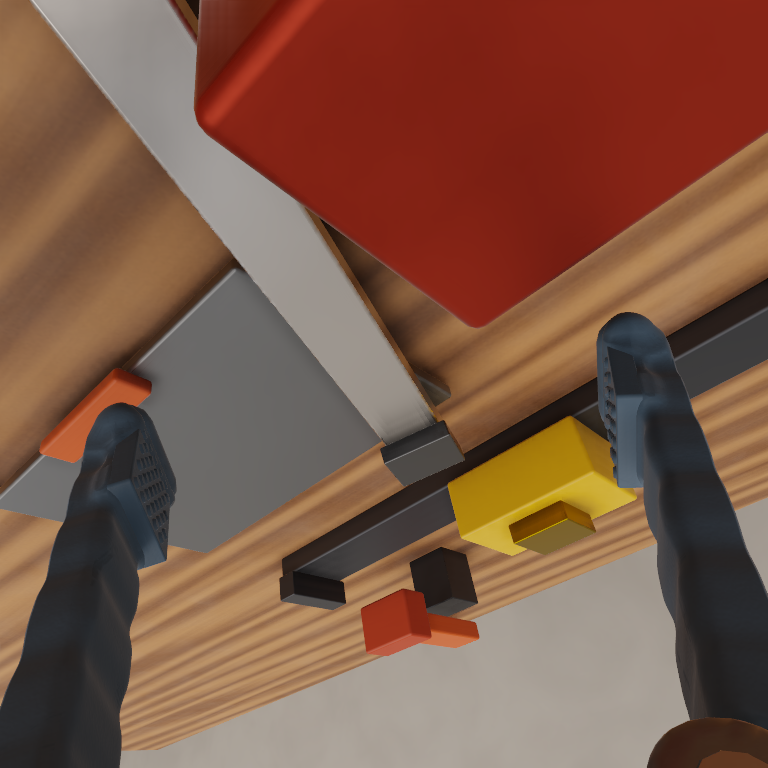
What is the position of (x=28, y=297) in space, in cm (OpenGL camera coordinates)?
(-13.9, 3.4, -23.9)

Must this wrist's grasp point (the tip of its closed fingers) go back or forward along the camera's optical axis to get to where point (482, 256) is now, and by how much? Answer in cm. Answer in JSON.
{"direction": "back", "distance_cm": 5.2}

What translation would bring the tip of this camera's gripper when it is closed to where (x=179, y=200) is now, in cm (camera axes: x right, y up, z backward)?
(-7.0, 7.1, -3.9)

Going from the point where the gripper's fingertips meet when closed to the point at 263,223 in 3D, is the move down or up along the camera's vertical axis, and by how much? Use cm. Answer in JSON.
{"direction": "up", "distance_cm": 5.9}

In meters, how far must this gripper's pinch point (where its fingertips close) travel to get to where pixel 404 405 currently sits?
0.11

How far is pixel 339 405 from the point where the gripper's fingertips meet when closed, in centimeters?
13.6

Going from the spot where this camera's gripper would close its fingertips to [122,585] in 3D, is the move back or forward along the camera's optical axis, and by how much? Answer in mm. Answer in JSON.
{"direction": "back", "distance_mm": 49}

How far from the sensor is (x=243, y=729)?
126.29 inches

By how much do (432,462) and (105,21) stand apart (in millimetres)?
227

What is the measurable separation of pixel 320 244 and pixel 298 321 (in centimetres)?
3.5

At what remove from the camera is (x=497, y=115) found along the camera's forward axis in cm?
10.1

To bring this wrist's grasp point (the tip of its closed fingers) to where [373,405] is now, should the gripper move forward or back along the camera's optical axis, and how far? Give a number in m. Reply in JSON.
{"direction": "forward", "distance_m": 0.106}

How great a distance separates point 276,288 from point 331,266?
0.02 m

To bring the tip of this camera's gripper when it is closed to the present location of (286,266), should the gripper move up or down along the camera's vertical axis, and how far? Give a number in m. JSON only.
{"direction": "up", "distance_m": 0.048}

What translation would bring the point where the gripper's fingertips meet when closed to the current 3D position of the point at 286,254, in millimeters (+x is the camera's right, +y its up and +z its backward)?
(-31, 51, -34)

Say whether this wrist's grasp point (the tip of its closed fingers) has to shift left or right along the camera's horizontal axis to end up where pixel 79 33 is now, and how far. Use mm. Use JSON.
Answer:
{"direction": "left", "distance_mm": 73}

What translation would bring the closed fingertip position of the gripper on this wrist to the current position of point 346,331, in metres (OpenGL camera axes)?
(-0.013, 0.028, -0.068)

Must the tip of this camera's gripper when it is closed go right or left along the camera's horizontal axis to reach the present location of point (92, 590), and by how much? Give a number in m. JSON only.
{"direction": "left", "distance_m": 0.051}

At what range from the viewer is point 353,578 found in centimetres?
53.1

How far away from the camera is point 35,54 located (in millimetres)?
173
